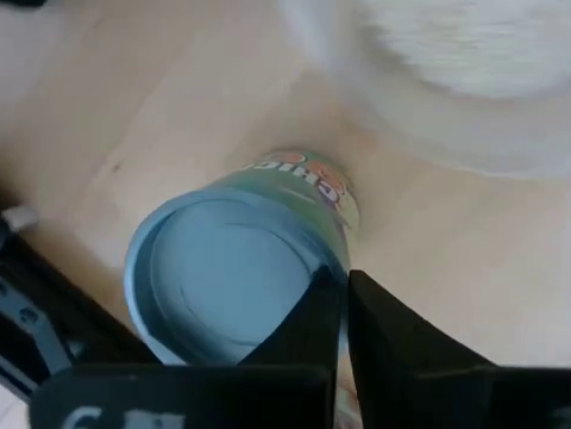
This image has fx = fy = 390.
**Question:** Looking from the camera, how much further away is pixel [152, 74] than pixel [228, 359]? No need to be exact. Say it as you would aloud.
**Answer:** Six centimetres

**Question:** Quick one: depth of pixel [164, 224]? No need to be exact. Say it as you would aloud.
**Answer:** Eleven centimetres

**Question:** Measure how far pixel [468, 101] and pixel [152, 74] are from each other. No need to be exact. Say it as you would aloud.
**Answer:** Fourteen centimetres

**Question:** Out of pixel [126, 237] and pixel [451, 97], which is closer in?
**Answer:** Pixel [451, 97]

